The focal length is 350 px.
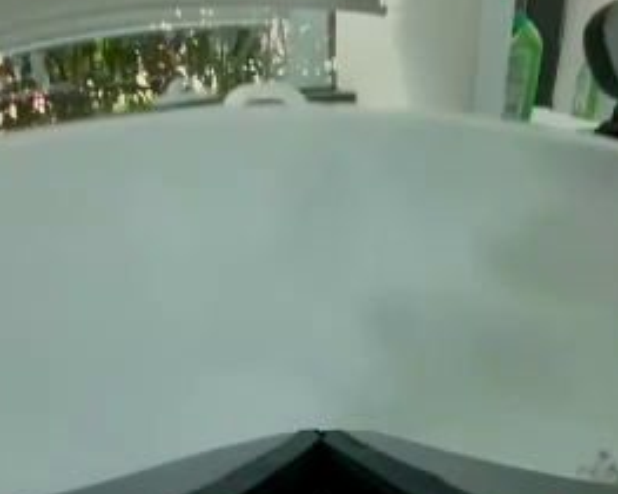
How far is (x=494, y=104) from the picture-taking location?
479mm

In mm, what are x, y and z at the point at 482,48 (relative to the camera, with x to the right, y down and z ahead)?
(238, -276, 427)

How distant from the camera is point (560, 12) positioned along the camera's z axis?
0.84 metres

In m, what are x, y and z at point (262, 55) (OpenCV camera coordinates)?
(-0.095, -0.388, 0.669)

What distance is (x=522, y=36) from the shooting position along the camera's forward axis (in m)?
0.51

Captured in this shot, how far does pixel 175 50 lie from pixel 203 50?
2.08 inches

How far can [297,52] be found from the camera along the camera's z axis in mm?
686

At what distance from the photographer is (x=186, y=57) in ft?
1.97

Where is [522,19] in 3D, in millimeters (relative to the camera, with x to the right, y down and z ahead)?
(375, -405, 512)

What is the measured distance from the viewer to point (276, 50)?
2.213 feet

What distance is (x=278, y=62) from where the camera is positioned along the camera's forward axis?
68.5 centimetres

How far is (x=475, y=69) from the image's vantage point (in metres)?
0.44

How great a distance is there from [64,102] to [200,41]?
0.883ft

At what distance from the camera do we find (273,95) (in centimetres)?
42.3
